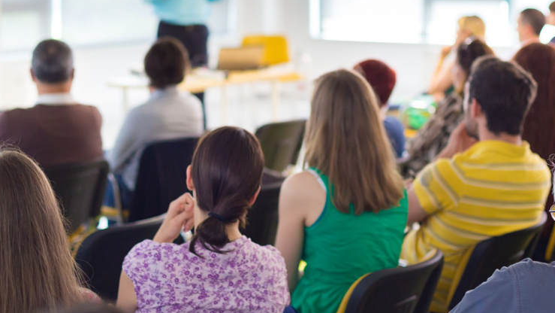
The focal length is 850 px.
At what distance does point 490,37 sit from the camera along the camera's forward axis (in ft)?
31.0

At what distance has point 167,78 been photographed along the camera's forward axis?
397 cm

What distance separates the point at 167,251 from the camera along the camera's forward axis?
1761 mm

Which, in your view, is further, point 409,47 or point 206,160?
point 409,47

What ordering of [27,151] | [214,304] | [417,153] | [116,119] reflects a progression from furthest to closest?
1. [116,119]
2. [417,153]
3. [27,151]
4. [214,304]

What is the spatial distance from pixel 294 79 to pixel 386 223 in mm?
5243

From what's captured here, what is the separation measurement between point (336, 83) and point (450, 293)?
75 cm

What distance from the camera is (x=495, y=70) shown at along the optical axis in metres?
2.70

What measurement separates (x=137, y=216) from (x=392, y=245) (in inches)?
59.0

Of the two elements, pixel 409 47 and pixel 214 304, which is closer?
pixel 214 304

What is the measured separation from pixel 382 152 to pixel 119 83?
164 inches

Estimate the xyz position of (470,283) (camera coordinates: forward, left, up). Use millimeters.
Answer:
(2514, -570, -374)

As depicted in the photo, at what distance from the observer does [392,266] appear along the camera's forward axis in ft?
8.34

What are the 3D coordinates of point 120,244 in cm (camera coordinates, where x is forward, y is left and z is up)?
(254, 47, -27)

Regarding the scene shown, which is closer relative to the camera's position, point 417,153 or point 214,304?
point 214,304

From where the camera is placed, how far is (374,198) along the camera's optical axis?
2453mm

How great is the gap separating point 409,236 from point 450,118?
3.84 ft

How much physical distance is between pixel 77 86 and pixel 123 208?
4.62 meters

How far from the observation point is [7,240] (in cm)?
143

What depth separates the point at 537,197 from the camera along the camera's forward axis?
2.71 m

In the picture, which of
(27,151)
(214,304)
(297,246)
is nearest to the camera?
(214,304)

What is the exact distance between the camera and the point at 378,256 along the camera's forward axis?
2.47 meters

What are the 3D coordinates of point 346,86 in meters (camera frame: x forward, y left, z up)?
(2.60, -0.21, 0.22)
